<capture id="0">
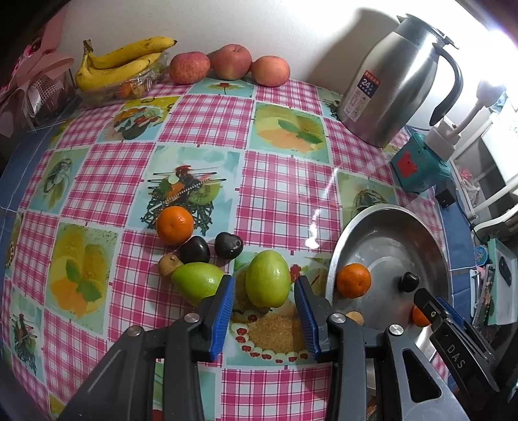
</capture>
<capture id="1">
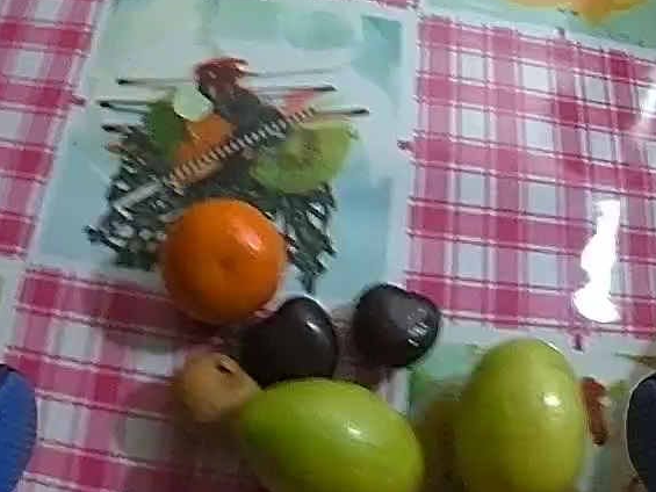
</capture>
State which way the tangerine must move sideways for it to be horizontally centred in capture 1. Right
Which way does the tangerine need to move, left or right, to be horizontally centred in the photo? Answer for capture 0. Left
